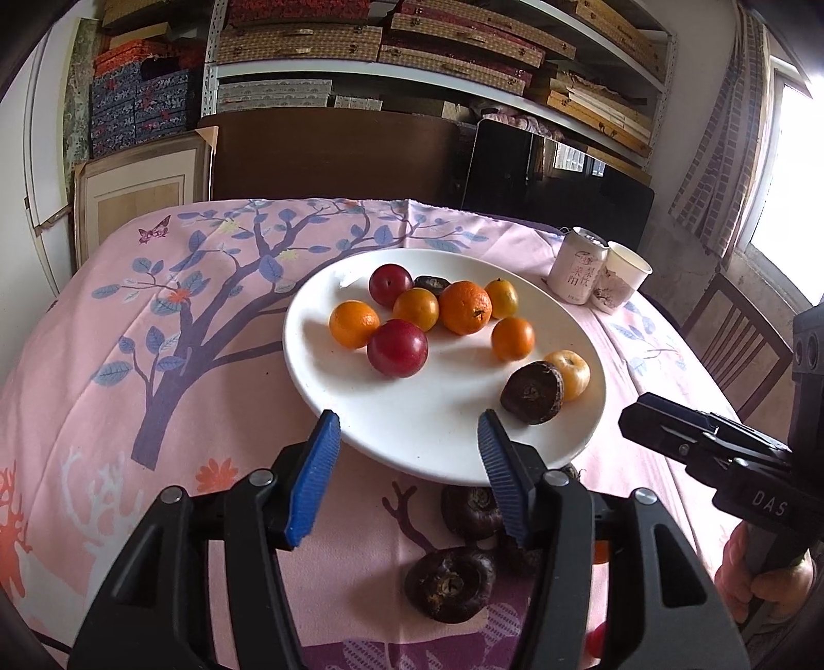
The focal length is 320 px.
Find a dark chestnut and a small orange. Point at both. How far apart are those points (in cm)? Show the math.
Dark chestnut: pixel (533, 393), depth ~ 19.7 cm
Small orange: pixel (513, 338), depth ~ 23.7 cm
Gap in the image plane ~ 3.7 cm
Depth gap = 23.7 - 19.7 = 4.0 cm
Total distance = sqrt(gap in the image plane**2 + depth gap**2) = sqrt(3.7**2 + 4.0**2) = 5.4 cm
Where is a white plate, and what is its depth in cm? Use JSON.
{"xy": [464, 397], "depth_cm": 22.2}
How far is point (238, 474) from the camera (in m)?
0.15
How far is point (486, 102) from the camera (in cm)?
93.4
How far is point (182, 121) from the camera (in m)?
0.70
